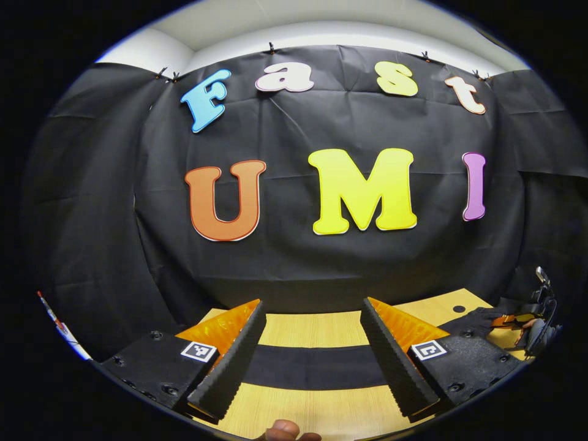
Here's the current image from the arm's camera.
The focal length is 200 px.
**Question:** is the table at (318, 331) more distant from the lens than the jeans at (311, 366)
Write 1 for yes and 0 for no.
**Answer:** 1

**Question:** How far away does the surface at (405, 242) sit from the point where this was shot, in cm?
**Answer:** Approximately 55.5 centimeters

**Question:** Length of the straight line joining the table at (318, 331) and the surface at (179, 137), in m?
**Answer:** Approximately 1.009 meters

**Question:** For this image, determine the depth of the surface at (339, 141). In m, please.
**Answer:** Approximately 0.562 meters

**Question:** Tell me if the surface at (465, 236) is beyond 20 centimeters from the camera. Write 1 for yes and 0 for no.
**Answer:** 1

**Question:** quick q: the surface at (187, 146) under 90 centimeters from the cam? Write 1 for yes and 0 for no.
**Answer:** 1

